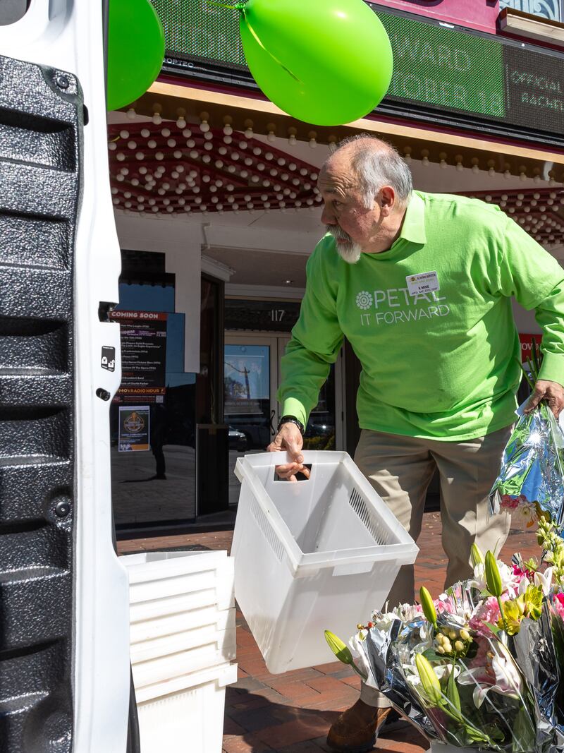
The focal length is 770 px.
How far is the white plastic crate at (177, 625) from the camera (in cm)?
195.6
